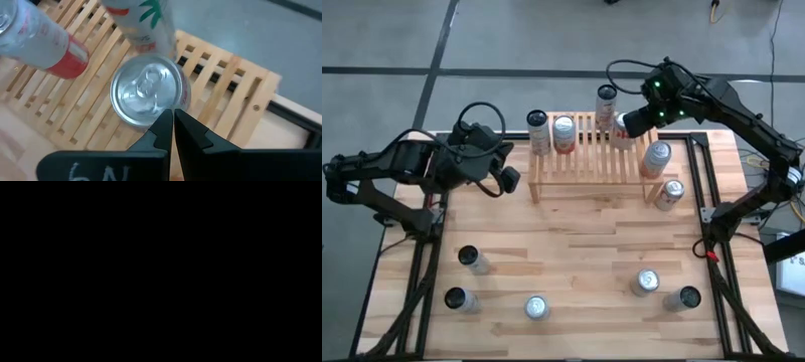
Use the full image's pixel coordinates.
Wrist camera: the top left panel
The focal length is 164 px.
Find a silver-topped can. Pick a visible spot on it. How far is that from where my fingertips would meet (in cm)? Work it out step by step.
Where the fingertips would meet: at (175, 116), depth: about 10.9 cm
Silver-topped can: at (147, 94), depth: about 12.3 cm
Forward = object depth - fingertip depth = 12.3 - 10.9 = 1.4 cm
Right of the fingertips: about -2.0 cm
Down from the fingertips: about -1.4 cm
Straight-line distance = sqrt(forward^2 + right^2 + down^2) = sqrt(1.4^2 + (-2.0)^2 + (-1.4)^2) = 2.8 cm
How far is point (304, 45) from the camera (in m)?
1.183
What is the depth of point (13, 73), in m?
0.290
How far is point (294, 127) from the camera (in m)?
0.347
